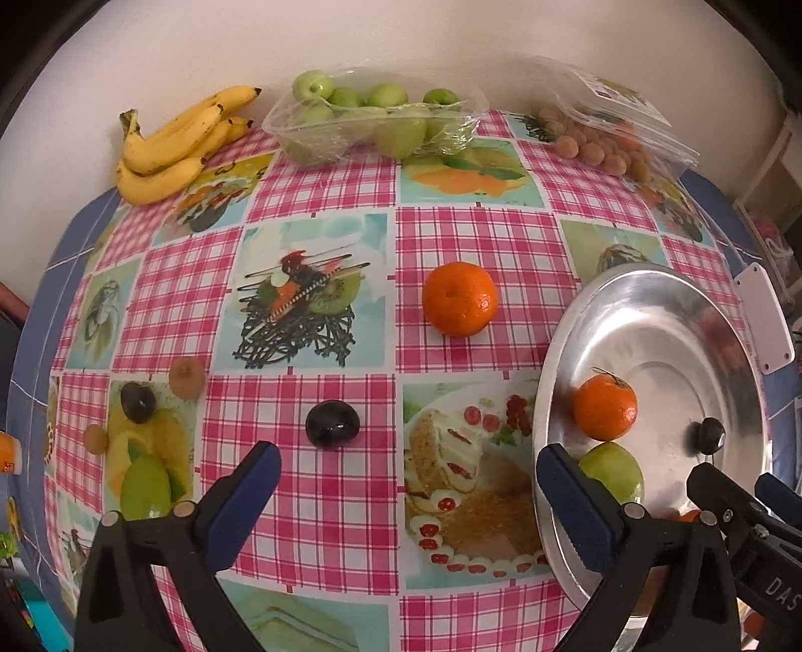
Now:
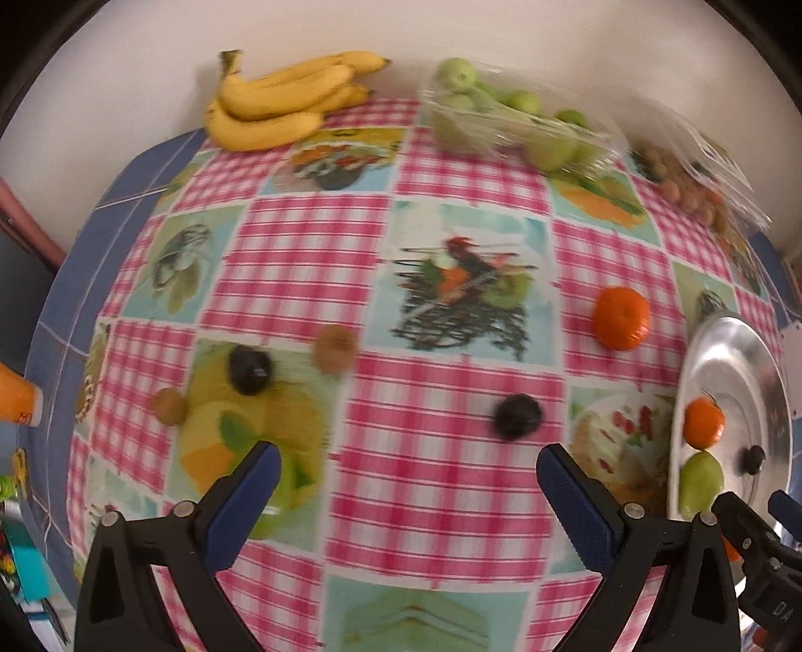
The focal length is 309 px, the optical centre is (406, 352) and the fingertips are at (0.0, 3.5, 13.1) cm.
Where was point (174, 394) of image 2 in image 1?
[100, 429]
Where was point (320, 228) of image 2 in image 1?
[188, 270]
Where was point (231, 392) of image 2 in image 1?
[131, 422]
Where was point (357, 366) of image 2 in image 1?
[208, 389]
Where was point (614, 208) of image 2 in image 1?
[483, 179]
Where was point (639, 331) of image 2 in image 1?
[473, 308]
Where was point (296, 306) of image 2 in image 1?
[169, 344]
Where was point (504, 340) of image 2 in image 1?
[328, 346]
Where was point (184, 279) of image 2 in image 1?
[103, 330]
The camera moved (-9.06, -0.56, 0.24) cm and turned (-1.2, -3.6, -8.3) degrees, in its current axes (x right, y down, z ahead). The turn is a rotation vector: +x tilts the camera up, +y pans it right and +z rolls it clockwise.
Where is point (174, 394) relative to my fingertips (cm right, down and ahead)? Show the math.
Match in image 1: (100, 429)
Lens distortion: too large to triangulate
Depth ≈ 15.5 cm
Right of the camera ≈ -14.8 cm
Down from the camera ≈ 2.6 cm
From the fingertips = (right, down, depth) − fingertips = (-14.8, 2.6, 15.5) − (0.0, 3.5, 13.1) = (-14.8, -0.9, 2.4) cm
Between the fingers? no
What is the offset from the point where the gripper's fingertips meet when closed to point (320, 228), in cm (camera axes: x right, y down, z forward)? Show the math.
Match in image 1: (188, 270)
Lens distortion: too large to triangulate
Depth ≈ 20.6 cm
Right of the camera ≈ -6.2 cm
Down from the camera ≈ -9.1 cm
From the fingertips = (right, down, depth) − fingertips = (-6.2, -9.1, 20.6) − (0.0, 3.5, 13.1) = (-6.2, -12.6, 7.5) cm
Between the fingers? no
